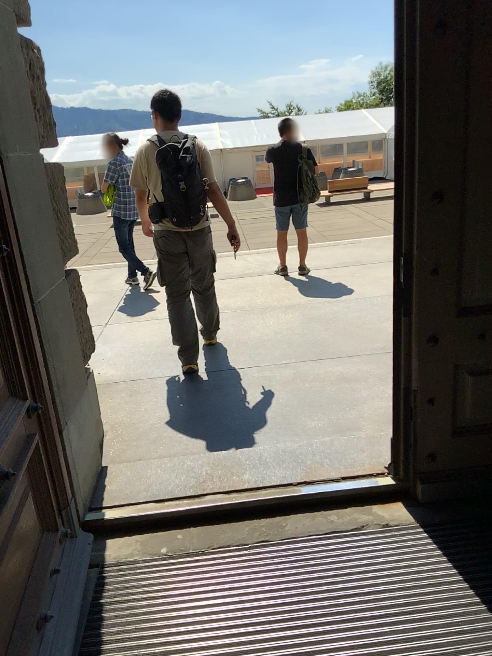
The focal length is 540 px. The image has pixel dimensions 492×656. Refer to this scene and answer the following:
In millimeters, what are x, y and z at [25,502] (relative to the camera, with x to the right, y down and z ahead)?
(-650, 538, 1613)

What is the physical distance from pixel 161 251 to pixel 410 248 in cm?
206

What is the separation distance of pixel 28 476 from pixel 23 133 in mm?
1166

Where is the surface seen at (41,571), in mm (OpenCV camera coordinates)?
(-623, 766, 1662)

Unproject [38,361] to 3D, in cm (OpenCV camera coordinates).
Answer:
(-65, 13, 172)

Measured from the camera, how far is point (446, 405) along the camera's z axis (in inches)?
83.7

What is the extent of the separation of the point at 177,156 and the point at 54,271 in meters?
1.38

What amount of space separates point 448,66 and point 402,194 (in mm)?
425

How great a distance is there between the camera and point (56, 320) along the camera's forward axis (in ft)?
7.00

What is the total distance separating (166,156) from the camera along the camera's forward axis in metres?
3.23

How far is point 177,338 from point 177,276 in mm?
407

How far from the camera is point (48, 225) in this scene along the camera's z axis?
2.19 m

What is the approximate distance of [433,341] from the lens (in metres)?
2.05

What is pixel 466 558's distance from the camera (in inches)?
75.2

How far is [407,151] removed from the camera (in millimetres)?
1840

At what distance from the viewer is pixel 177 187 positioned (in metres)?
3.31

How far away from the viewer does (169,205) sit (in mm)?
3375
